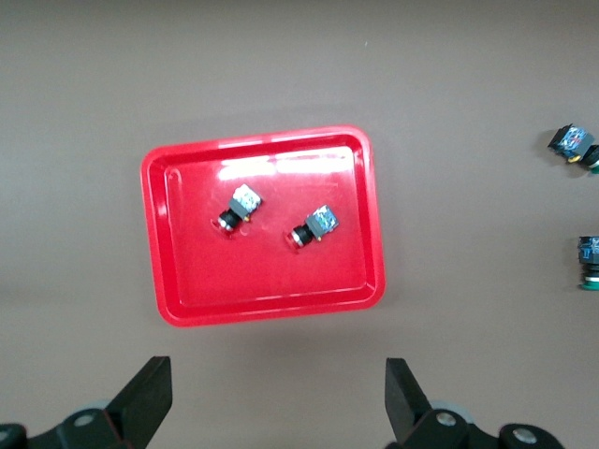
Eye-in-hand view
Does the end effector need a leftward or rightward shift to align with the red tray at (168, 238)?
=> left
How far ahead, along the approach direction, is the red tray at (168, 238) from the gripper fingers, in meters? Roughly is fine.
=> 0.38 m
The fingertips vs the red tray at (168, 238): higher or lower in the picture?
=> lower
